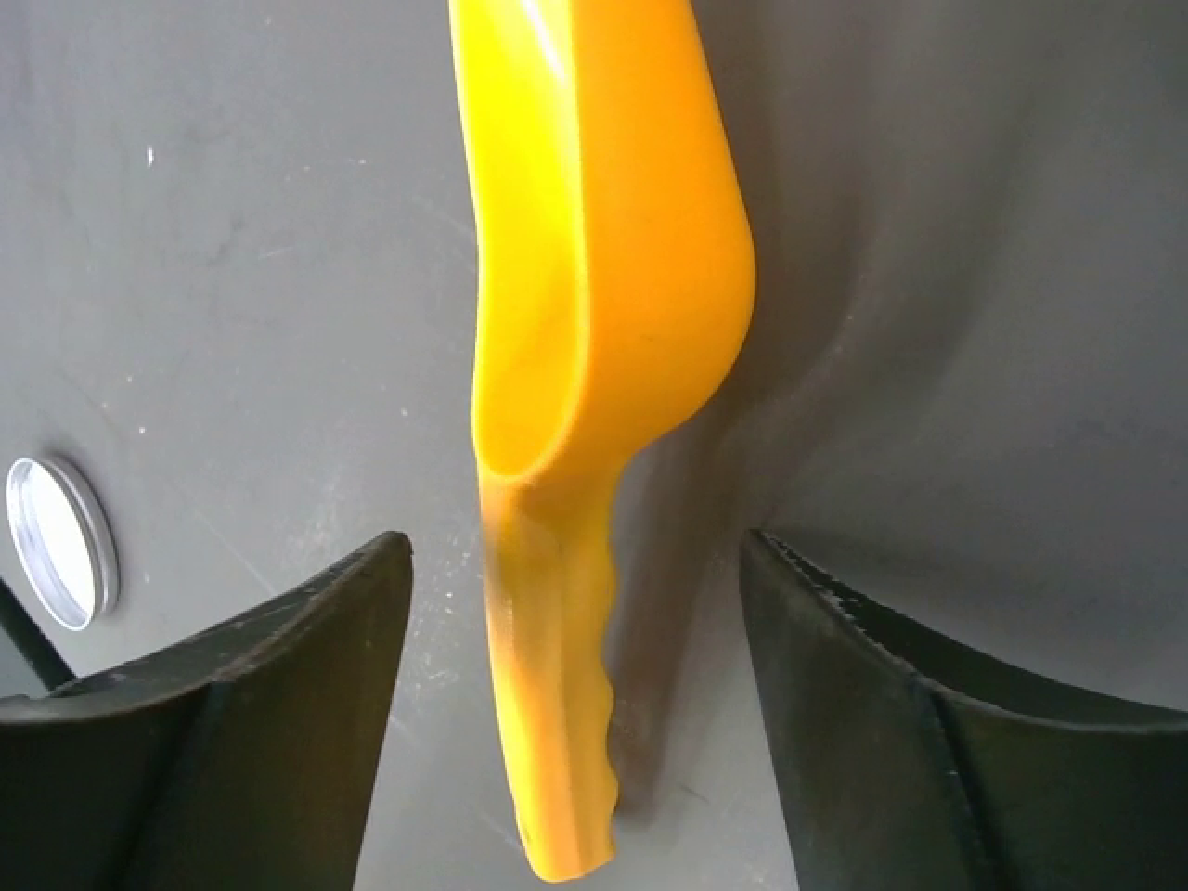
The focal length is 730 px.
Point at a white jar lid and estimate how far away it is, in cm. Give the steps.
Position in the image: (56, 515)
Opposite edges: (36, 462), (90, 622)
Span in pixels = sqrt((90 - 36)**2 + (622 - 462)**2) = 169 px
Physical span ~ 8.3 cm
Depth = focal length * physical span / span in pixels = 730 * 8.3 / 169 = 35.9 cm
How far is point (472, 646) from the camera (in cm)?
20.8
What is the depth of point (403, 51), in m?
0.17
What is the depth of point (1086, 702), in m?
0.07
